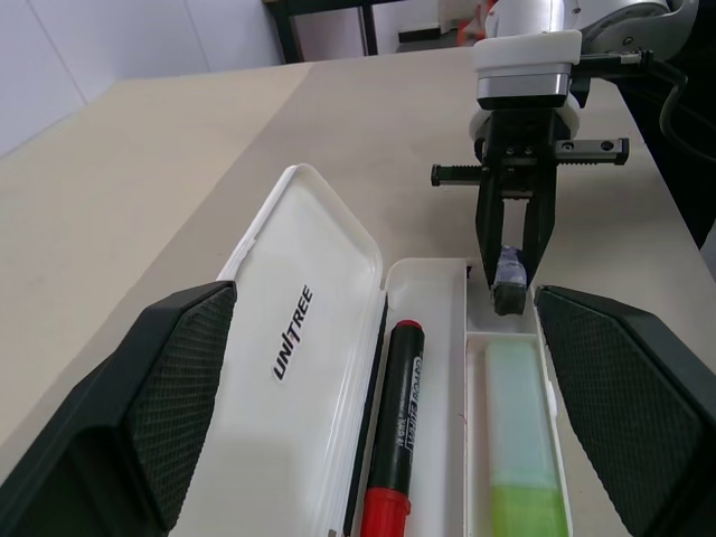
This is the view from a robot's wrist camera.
Prompt: Find the depth of pixel (36, 269). Use centimeters.
Response: Estimated at 37.7 cm.

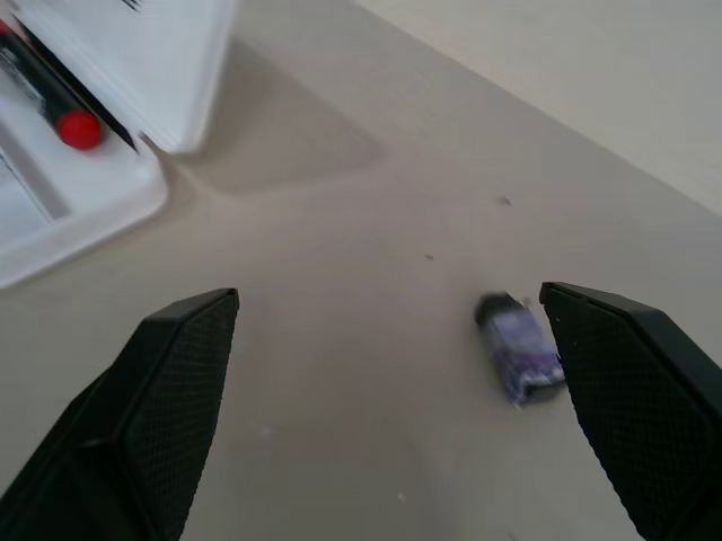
Prompt: Find the depth of pixel (581, 308). Use centimeters.
Response: Estimated at 8.6 cm.

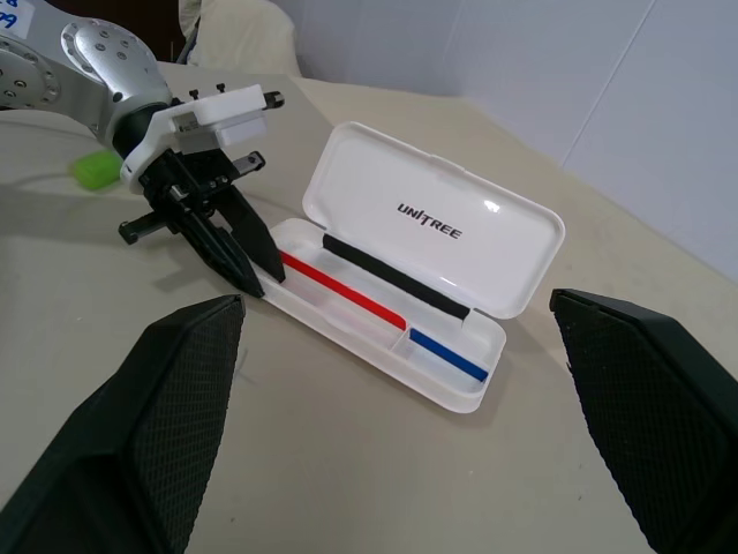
Prompt: Find the depth of pixel (183, 115). Use centimeters.
Response: Estimated at 25.3 cm.

